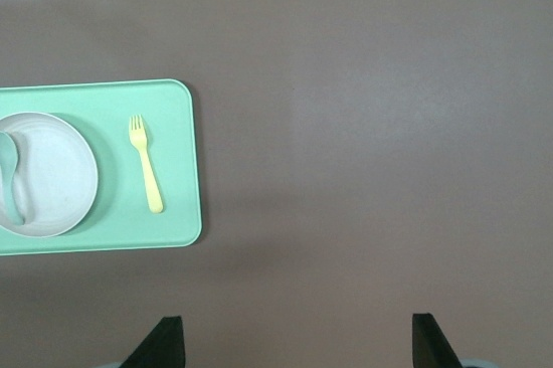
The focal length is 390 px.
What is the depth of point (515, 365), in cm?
64.6
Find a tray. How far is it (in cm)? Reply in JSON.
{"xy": [185, 228], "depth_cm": 62.6}
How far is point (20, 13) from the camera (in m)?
0.601
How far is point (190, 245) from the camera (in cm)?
63.2
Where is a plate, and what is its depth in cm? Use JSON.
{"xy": [55, 173], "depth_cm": 61.8}
